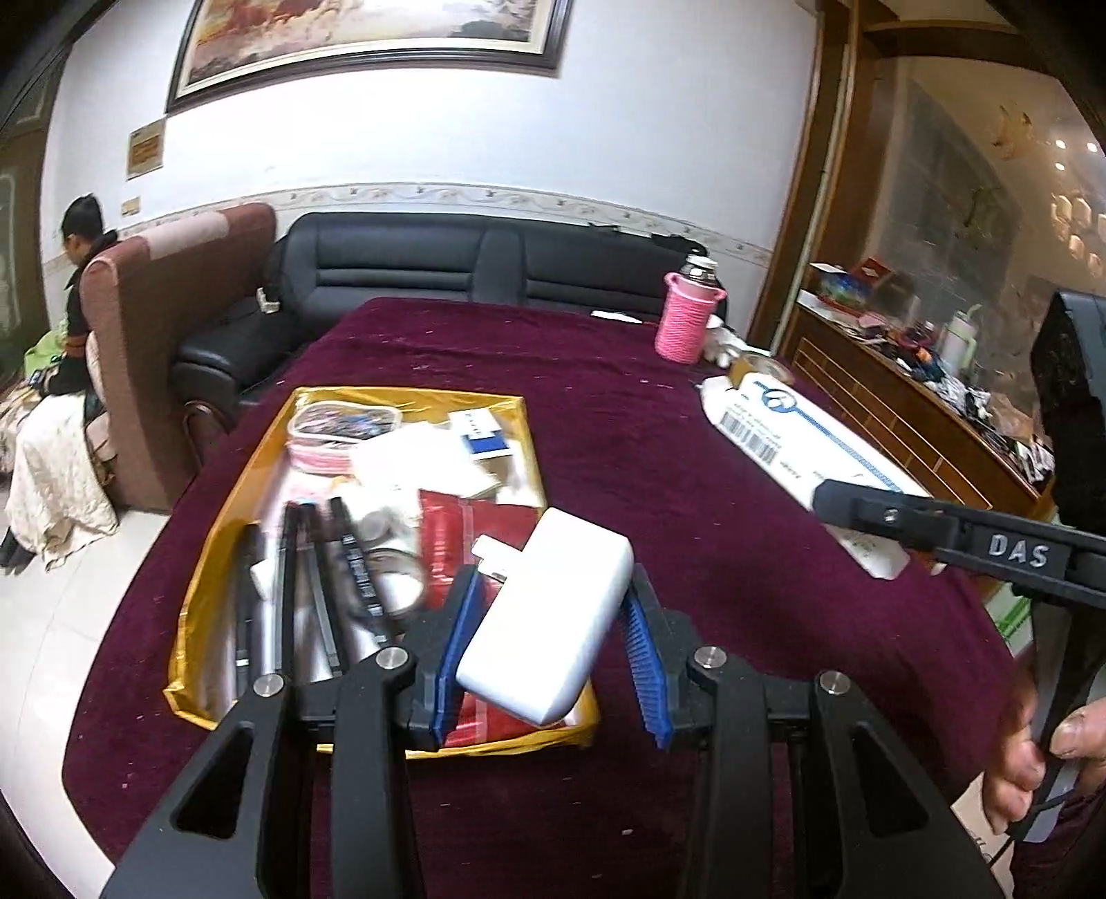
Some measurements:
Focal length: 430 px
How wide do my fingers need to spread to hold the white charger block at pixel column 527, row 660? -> 1.0 in, roughly.
